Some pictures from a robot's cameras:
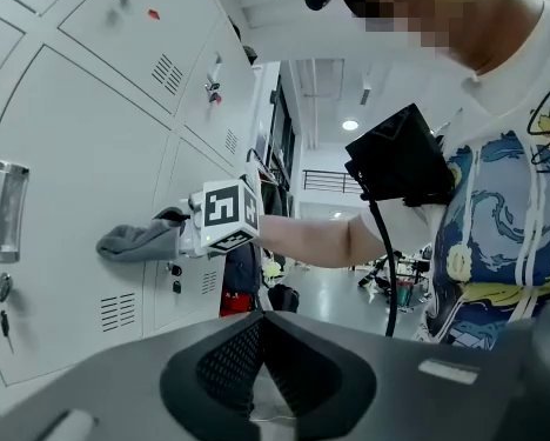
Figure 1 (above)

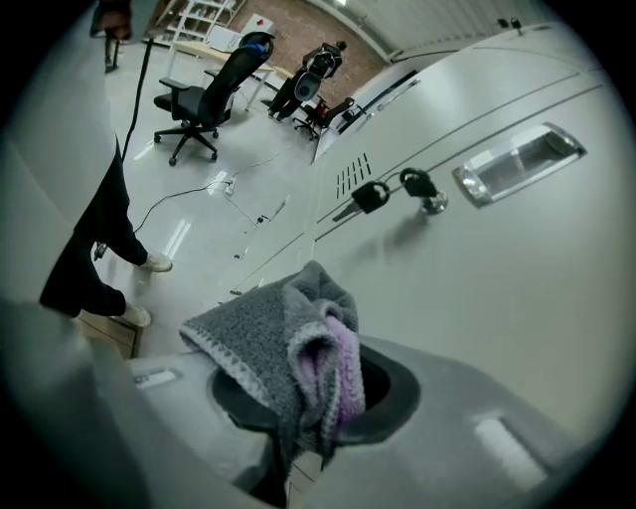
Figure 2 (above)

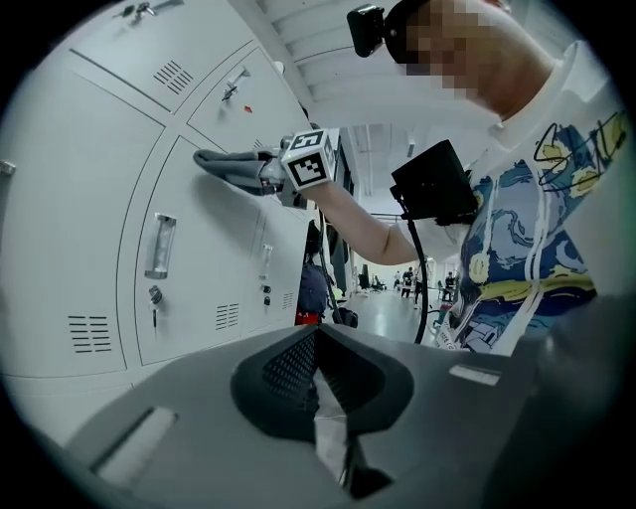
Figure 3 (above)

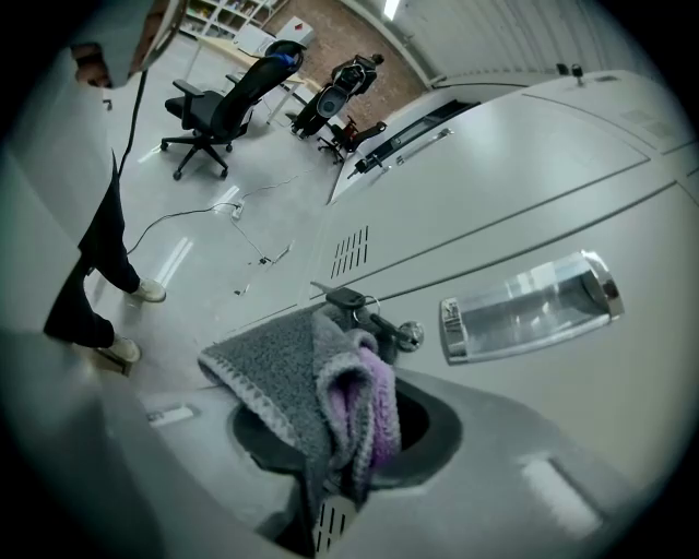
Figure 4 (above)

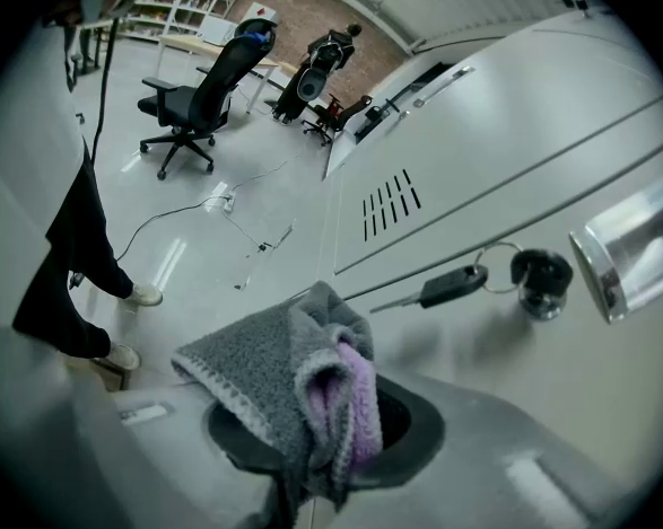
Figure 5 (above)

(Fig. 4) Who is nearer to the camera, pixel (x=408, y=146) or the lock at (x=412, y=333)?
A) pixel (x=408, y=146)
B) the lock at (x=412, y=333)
B
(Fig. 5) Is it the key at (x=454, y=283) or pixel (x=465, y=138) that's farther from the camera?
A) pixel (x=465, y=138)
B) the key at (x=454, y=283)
A
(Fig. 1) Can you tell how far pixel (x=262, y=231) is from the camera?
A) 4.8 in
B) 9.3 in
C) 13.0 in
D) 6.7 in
C
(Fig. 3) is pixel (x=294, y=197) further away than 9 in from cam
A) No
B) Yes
B
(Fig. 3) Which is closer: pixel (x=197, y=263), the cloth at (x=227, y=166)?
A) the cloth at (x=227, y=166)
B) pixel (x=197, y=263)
A
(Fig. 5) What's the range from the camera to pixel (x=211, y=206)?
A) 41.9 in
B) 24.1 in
A
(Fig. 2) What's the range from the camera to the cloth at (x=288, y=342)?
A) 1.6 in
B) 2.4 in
B
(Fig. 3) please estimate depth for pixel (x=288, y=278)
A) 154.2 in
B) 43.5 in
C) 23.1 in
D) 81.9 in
C
